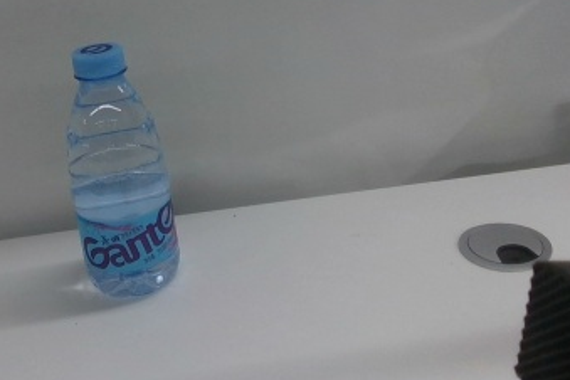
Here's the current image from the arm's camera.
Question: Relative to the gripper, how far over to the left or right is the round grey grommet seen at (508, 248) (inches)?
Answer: 8.2 inches to the right, approximately.

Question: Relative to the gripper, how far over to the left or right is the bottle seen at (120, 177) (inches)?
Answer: 1.9 inches to the left, approximately.

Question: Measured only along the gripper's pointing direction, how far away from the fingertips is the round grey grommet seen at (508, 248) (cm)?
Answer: Something like 34.7 centimeters.

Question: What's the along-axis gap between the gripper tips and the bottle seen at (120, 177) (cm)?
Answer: 34.0 centimeters along the approach axis.

